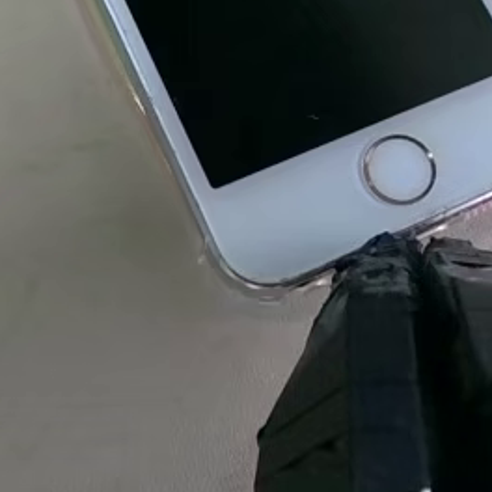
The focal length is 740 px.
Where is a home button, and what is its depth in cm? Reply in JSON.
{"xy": [399, 163], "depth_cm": 10.9}
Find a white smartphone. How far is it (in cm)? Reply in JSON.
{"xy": [338, 86], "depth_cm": 11.0}
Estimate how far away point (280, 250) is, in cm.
10.3
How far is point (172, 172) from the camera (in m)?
0.106
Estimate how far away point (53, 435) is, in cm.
10.4
